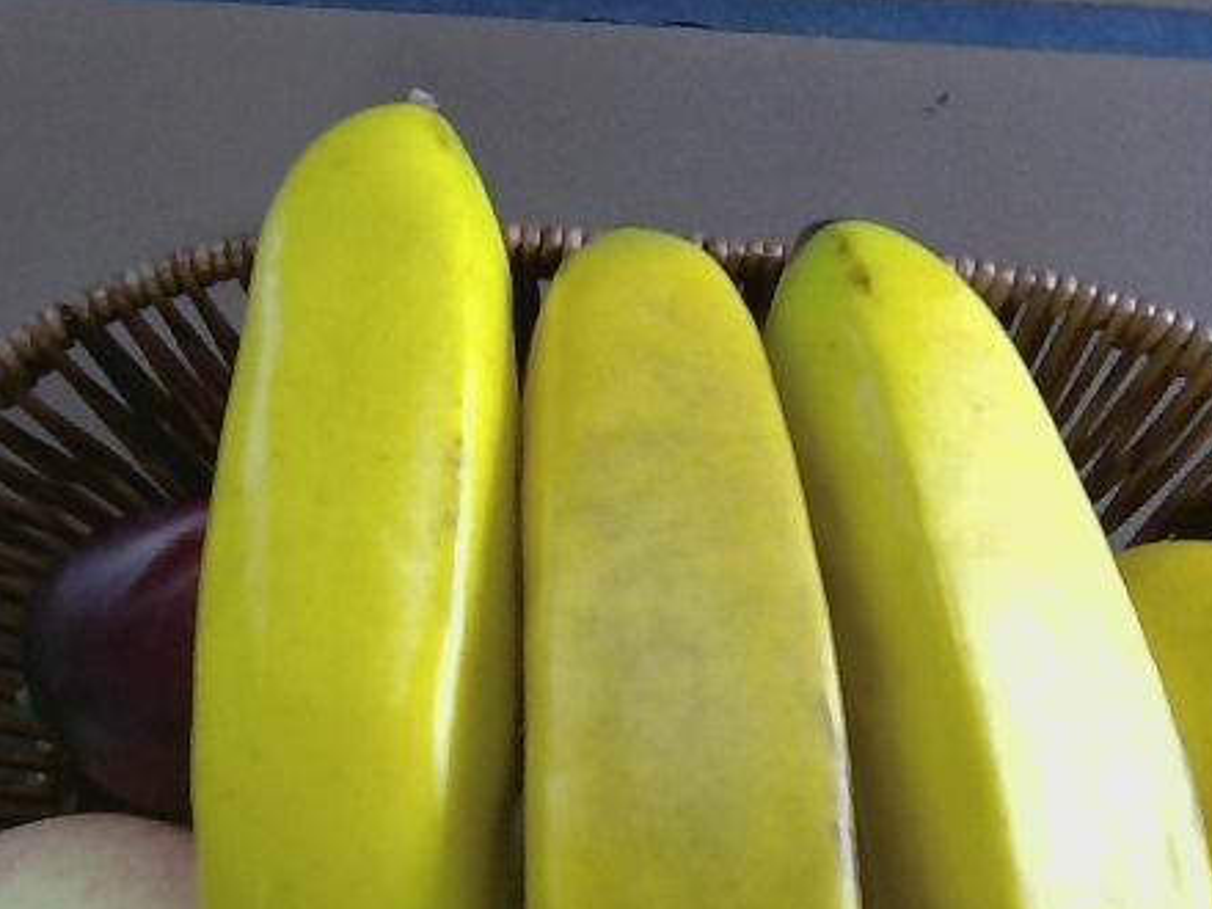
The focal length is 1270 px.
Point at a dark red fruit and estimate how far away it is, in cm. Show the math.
Location: (114, 610)
Opposite edges: (103, 787), (118, 523)
Span in the image = √((118 − 103)² + (787 − 523)²) = 264 px
Physical span ≈ 4.3 cm
Depth = focal length × physical span ÷ span in the image = 1270 × 4.3 ÷ 264 = 20.7 cm
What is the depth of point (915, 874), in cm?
14.2
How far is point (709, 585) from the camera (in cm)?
12.5
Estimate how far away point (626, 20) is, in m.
0.262
